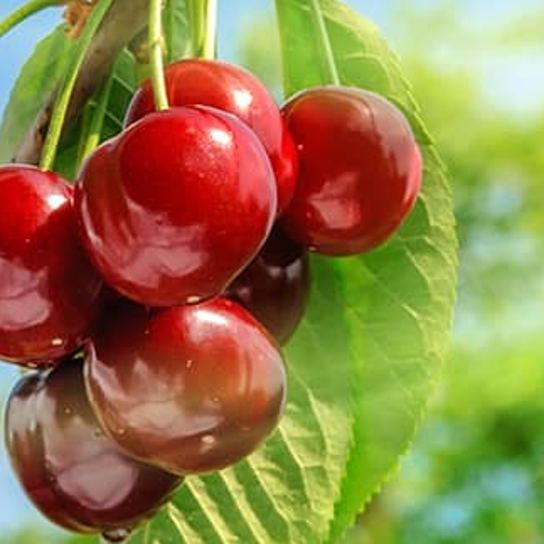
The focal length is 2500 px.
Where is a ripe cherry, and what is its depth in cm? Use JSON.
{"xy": [186, 384], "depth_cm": 28.1}
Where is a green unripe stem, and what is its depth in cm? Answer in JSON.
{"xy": [86, 42], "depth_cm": 31.1}
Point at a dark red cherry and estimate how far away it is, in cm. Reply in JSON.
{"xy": [19, 266], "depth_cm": 28.4}
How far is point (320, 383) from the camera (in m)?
0.34
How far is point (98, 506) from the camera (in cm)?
30.6
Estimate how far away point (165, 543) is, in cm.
34.4
